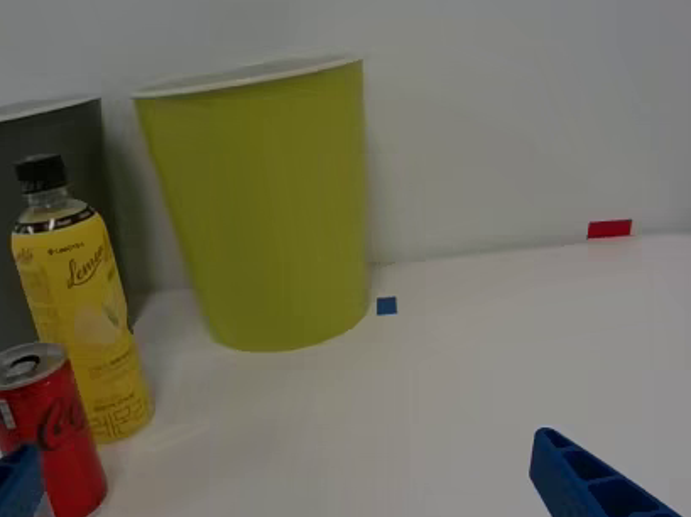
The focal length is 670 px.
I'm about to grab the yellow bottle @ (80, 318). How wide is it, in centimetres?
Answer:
The yellow bottle @ (80, 318): about 6.3 centimetres.
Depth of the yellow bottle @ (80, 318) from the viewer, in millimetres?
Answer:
It's about 444 millimetres away.
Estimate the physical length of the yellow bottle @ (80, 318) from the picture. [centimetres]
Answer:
20.9 centimetres.
